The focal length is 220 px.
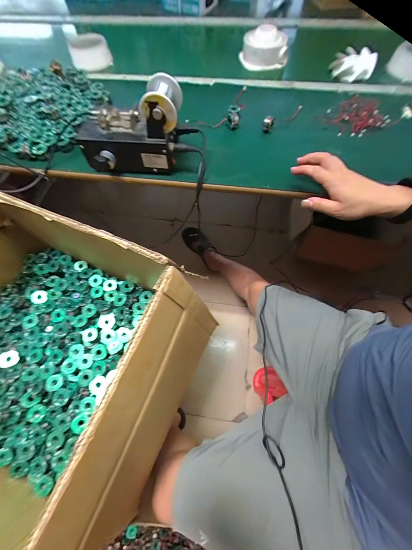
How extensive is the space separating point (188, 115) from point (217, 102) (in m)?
0.246

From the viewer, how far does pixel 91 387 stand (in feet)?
1.507

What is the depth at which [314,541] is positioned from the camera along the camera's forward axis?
0.367 m

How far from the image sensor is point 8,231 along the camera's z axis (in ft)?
1.698

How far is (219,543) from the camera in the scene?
1.271 feet

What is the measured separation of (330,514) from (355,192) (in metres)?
0.566

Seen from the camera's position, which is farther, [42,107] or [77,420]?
[42,107]

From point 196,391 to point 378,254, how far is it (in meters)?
1.057

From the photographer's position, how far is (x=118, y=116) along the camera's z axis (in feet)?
1.440

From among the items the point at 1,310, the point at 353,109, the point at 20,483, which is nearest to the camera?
the point at 20,483

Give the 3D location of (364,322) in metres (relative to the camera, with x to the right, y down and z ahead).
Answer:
(0.342, 0.103, 0.474)

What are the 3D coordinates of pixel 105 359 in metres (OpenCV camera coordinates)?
(-0.221, 0.185, 0.483)

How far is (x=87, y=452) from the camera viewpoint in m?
0.255

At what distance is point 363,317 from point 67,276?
72.0 centimetres

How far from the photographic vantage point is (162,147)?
1.389 feet

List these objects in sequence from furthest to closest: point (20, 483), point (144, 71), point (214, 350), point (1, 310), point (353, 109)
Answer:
point (144, 71)
point (214, 350)
point (353, 109)
point (1, 310)
point (20, 483)

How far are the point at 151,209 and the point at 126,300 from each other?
38.69 inches

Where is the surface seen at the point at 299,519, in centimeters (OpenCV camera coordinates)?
(16.5, 43.0, 38.6)

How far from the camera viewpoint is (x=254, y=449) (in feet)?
1.511

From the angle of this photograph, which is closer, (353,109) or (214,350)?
(353,109)

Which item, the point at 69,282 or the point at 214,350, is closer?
the point at 69,282

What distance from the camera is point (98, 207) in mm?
1355

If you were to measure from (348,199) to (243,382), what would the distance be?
0.865 meters
